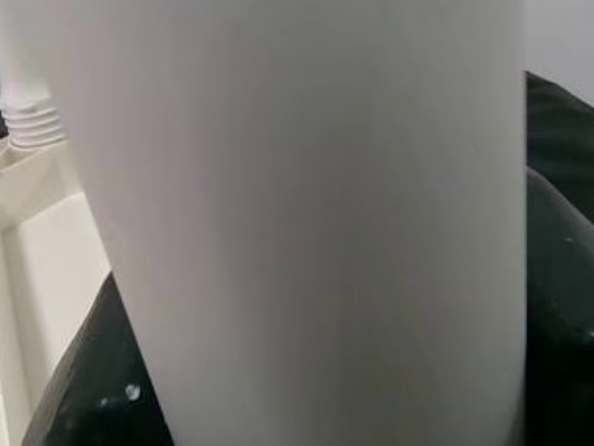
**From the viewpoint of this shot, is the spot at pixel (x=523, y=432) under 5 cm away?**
No.

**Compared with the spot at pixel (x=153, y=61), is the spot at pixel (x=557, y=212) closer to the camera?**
No.

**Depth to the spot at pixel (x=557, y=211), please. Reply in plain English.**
Looks like 7.3 cm.

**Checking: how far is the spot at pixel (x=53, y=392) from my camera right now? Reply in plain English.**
Estimated at 6.3 cm.

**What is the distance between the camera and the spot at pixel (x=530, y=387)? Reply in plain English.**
I'd estimate 6.3 cm.

